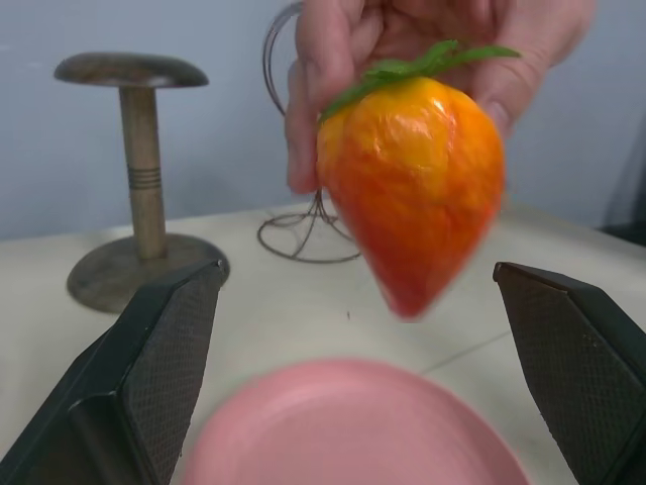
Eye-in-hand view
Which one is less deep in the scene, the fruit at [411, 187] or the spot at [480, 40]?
fruit at [411, 187]
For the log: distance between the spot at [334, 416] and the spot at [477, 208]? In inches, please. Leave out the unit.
9
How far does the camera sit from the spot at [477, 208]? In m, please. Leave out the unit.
0.10
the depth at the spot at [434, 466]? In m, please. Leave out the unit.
0.25
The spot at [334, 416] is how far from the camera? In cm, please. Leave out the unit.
28
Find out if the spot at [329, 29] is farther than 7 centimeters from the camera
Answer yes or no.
yes
